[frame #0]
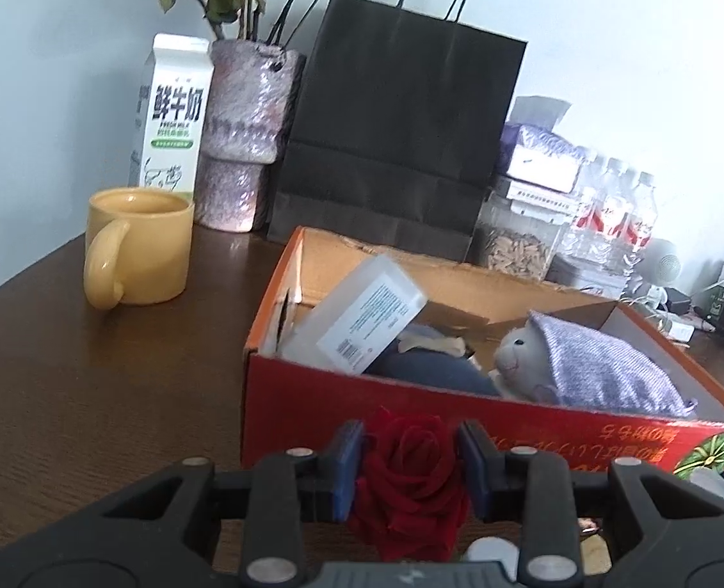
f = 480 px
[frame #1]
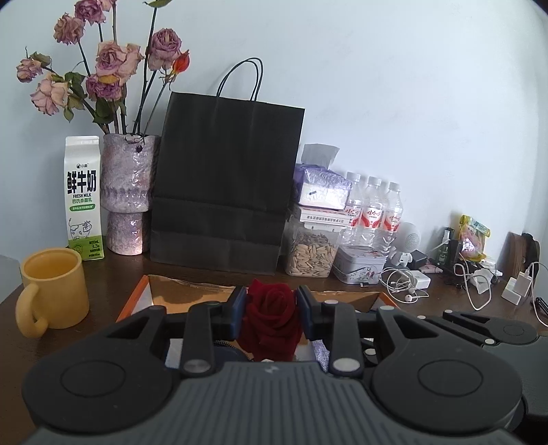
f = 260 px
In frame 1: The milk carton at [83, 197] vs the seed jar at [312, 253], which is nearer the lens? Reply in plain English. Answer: In the depth comparison of the milk carton at [83, 197] and the seed jar at [312, 253], the closer one is the milk carton.
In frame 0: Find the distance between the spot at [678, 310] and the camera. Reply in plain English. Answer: In camera coordinates, the spot at [678, 310] has a depth of 0.708 metres.
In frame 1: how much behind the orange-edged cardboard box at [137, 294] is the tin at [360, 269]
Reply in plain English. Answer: The distance from the camera to the tin at [360, 269] exceeds that to the orange-edged cardboard box at [137, 294] by 0.266 metres.
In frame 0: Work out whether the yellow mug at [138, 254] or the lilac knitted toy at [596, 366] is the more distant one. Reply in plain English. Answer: From the camera's viewpoint, the farther of the yellow mug at [138, 254] and the lilac knitted toy at [596, 366] is the yellow mug.
